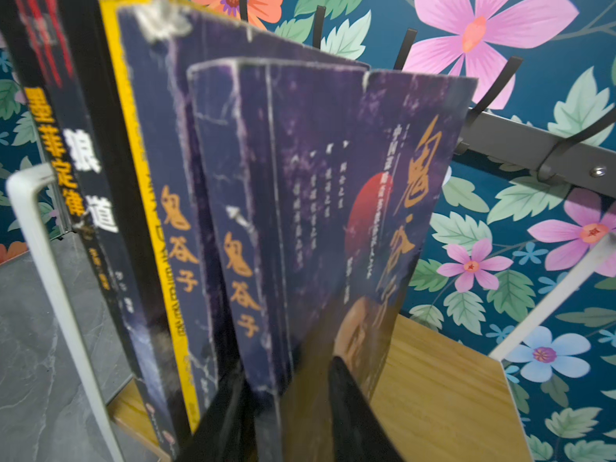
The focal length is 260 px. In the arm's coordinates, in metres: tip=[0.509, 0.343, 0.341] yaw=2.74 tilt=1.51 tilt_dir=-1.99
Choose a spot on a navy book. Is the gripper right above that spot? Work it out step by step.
Navy book: pixel (330, 143)
Going straight down, the gripper lands at: (282, 370)
Error right in the image ≈ -0.004 m
Error up in the image ≈ 0.012 m
Image right, in the arm's axes = (cos(yaw), sin(yaw)) = (cos(2.74), sin(2.74)) = (-0.920, 0.391)
Image up, in the arm's axes = (-sin(yaw), cos(yaw)) = (-0.391, -0.920)
Move = error right × image right + error up × image up = -0.004 × (-0.920, 0.391) + 0.012 × (-0.391, -0.920) = (-0.001, -0.013) m
New position = tip + move = (0.509, 0.343) + (-0.001, -0.013) = (0.508, 0.330) m
Distance to move = √((-0.001)² + (-0.013)²) = 0.013 m
Lined up (within 0.02 m)? 0.013 < 0.02, so yes
